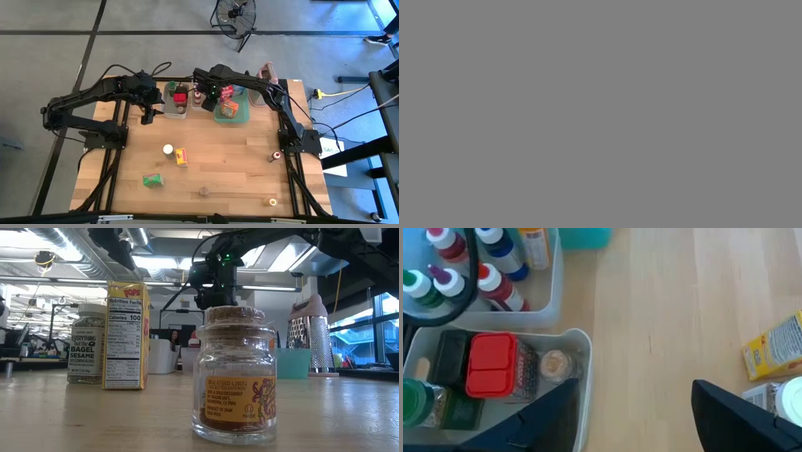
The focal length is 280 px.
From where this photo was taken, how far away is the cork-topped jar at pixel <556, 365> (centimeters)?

30.4 centimetres.

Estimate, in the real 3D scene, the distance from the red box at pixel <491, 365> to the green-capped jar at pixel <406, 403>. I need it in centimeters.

7.7 centimetres.

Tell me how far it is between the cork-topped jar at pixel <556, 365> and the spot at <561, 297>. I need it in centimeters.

12.1 centimetres.

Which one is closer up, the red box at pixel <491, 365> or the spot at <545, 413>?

The spot at <545, 413>.

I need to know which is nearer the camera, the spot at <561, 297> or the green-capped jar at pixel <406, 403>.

The green-capped jar at pixel <406, 403>.

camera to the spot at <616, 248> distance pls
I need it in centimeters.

41.5 centimetres.

